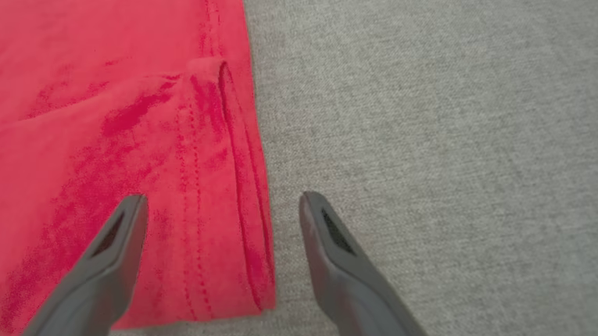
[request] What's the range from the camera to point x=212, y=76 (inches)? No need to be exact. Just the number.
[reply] 5
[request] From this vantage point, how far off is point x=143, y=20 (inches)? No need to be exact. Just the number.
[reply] 7
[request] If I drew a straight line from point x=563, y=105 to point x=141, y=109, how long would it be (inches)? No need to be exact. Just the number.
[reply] 6
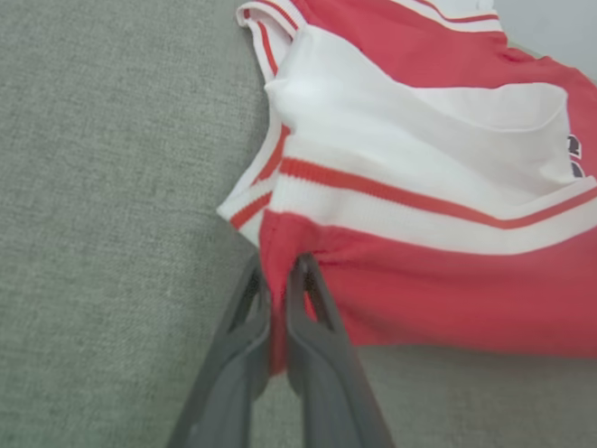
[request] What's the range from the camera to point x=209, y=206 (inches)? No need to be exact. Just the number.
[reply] 6
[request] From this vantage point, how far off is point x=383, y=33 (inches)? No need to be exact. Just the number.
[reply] 10
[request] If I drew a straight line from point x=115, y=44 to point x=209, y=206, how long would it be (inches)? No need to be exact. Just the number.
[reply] 3
